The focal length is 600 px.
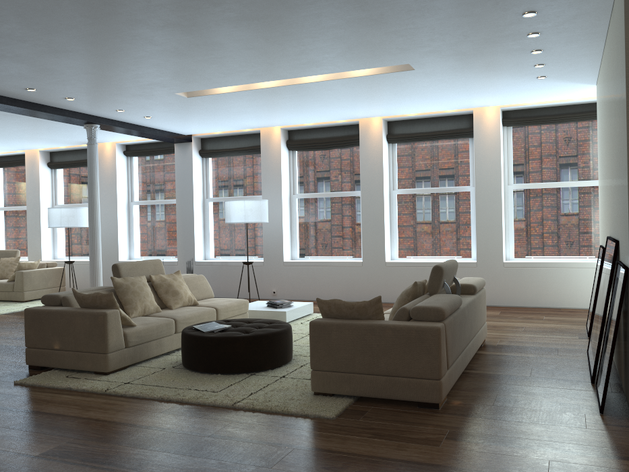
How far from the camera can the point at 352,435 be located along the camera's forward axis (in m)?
3.75

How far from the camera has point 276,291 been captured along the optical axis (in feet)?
34.5

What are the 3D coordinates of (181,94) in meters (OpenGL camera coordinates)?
(-1.70, 1.81, -7.62)

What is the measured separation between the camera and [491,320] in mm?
7818

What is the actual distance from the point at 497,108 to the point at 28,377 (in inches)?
282

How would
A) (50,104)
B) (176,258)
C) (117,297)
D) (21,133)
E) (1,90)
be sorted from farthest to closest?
(176,258), (21,133), (50,104), (1,90), (117,297)

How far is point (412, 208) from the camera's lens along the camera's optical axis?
9858mm

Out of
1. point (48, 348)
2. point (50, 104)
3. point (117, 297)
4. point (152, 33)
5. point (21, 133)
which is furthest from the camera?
point (21, 133)

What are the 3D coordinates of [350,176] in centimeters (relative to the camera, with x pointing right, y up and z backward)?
(62, 103, -1031)

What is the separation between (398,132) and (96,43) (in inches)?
220

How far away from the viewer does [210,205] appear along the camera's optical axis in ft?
37.4

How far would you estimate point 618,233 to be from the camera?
4689 mm

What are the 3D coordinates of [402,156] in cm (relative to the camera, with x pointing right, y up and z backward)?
(146, 133, -994)

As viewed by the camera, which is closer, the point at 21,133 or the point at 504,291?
the point at 504,291

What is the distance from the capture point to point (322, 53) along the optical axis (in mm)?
5860

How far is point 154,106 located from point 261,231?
3425 mm

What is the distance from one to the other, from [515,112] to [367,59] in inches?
155

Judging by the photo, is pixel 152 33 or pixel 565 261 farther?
pixel 565 261

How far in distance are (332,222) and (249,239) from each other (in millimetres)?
1679

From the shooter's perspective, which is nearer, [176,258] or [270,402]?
[270,402]

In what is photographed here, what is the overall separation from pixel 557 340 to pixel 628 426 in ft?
8.99

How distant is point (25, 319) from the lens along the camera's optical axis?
570 centimetres

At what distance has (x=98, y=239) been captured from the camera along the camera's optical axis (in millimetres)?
9065
